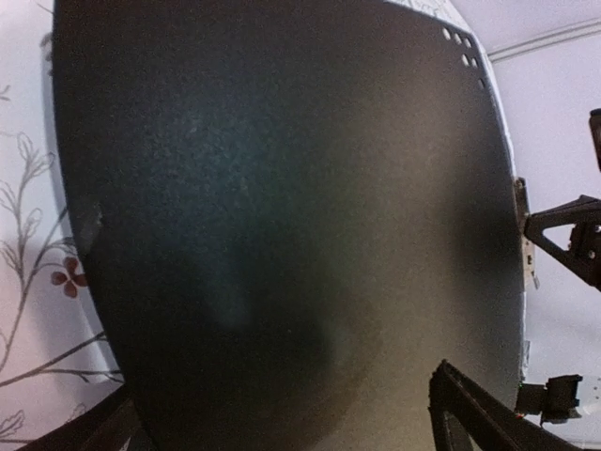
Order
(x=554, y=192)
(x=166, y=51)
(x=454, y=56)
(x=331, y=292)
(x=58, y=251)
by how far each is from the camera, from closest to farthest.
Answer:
(x=58, y=251), (x=166, y=51), (x=331, y=292), (x=454, y=56), (x=554, y=192)

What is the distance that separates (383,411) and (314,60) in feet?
0.525

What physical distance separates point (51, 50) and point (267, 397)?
149 millimetres

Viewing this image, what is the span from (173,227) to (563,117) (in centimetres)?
84.4

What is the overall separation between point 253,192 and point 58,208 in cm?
6.6

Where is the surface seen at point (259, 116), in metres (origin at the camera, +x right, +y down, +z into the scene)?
(-0.014, -0.039, 0.113)

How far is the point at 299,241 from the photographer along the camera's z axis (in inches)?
4.63

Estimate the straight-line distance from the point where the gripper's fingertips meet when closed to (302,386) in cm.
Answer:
2.6

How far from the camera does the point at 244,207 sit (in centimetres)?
11.0

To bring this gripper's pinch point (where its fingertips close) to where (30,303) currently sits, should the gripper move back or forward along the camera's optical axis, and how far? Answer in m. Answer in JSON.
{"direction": "back", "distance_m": 0.023}

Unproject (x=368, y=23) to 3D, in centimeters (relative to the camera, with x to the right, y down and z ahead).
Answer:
(3.6, -10.0, 13.8)

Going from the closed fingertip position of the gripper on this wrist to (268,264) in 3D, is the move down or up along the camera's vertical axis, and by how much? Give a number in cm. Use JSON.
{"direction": "up", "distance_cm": 3.7}

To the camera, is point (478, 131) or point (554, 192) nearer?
point (478, 131)

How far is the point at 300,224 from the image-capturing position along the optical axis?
11.8 centimetres

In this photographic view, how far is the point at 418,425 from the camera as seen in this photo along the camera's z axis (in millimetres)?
135

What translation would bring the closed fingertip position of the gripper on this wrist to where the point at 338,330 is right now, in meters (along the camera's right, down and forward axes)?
(0.016, -0.009, 0.030)

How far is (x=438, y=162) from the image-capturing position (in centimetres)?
15.1

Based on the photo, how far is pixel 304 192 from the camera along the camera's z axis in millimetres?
119

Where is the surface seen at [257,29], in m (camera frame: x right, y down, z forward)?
(-0.016, -0.078, 0.114)

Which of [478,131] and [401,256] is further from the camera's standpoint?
[478,131]

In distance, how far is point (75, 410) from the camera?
2.85 inches

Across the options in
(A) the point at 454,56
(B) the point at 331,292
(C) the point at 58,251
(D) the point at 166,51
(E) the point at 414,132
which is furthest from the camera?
(A) the point at 454,56

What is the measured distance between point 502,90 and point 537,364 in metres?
0.707

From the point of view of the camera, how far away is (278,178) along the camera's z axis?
115 mm

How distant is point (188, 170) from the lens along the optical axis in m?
0.102

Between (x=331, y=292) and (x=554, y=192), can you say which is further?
(x=554, y=192)

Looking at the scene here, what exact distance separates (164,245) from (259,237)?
3.3 centimetres
